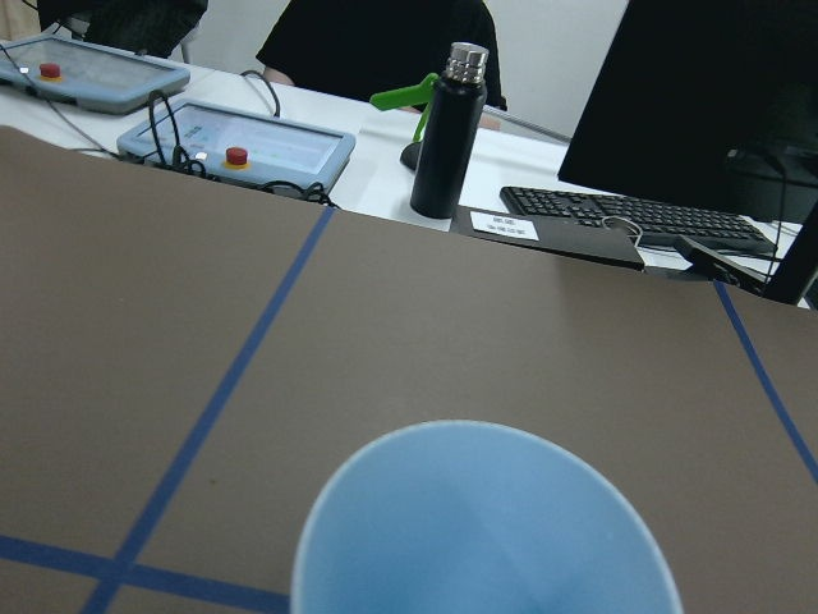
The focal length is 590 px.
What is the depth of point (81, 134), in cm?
85.0
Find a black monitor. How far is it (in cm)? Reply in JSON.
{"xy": [699, 118], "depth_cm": 62.9}
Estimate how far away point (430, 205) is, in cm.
83.8
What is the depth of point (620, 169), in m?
0.663
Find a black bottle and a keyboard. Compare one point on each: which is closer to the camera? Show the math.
Black bottle: at (458, 99), depth ≈ 75.7 cm
Keyboard: at (662, 223), depth ≈ 92.4 cm
Depths: 75.7 < 92.4
Closer to the camera: black bottle
